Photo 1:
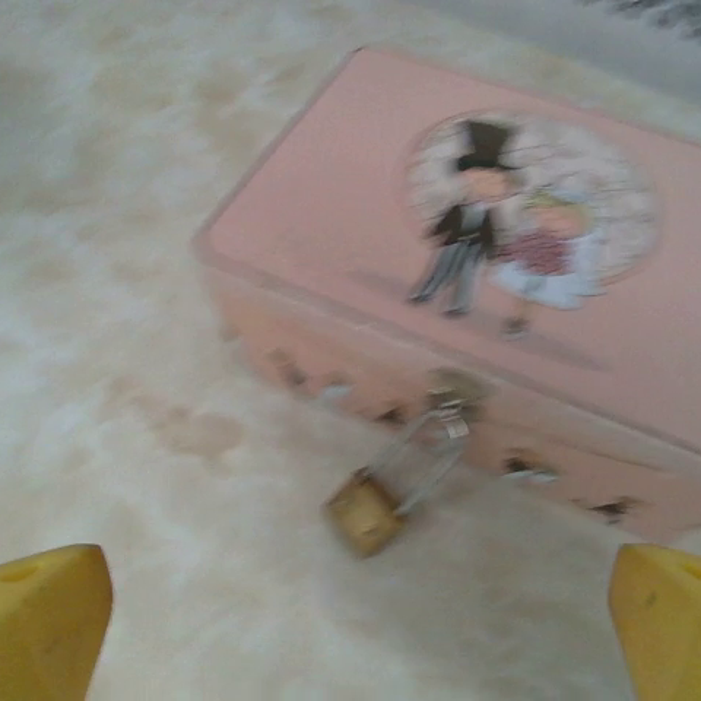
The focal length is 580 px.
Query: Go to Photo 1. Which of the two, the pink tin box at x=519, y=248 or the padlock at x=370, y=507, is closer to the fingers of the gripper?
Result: The padlock.
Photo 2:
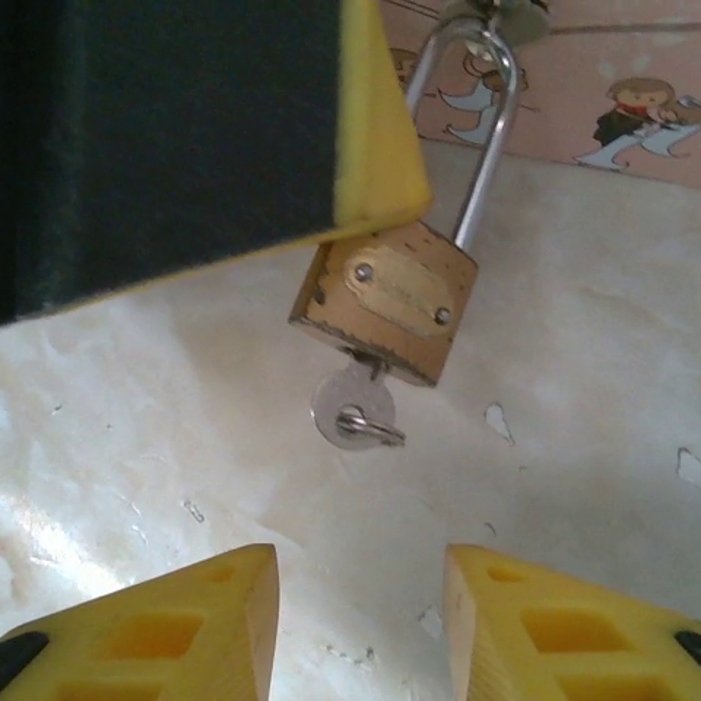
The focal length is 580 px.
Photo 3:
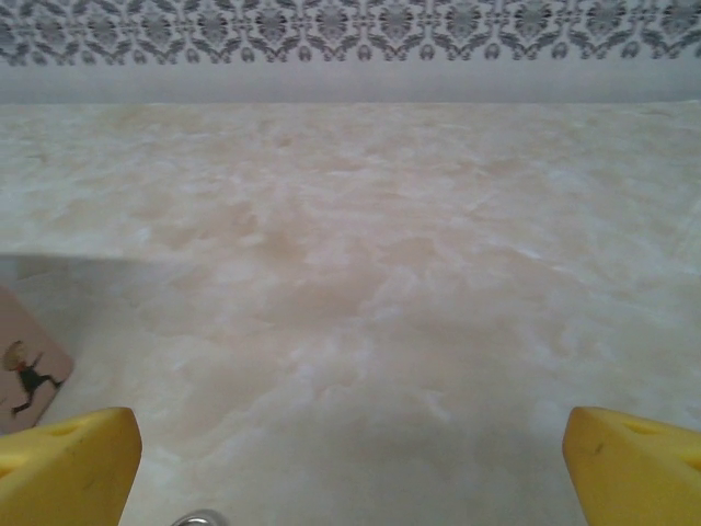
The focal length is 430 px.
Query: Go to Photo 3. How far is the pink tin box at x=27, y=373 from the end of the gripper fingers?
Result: About 17.6 cm.
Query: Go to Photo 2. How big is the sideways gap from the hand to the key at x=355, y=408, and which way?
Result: 0.1 cm left.
